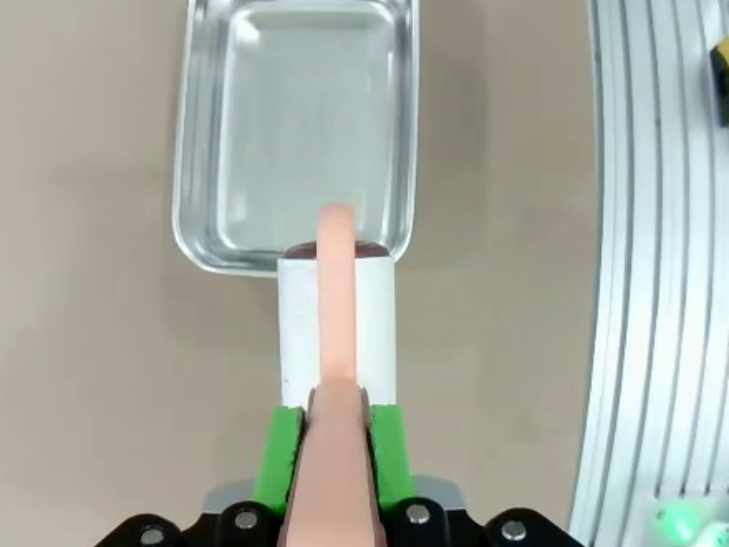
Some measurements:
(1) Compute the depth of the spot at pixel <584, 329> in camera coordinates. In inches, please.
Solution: 14.2
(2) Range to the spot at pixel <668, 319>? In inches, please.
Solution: 19.8
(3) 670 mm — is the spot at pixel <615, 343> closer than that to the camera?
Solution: yep
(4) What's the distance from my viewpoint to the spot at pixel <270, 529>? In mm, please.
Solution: 105
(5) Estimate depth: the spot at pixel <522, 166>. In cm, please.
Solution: 36.1
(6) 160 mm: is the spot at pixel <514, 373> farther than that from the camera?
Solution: yep
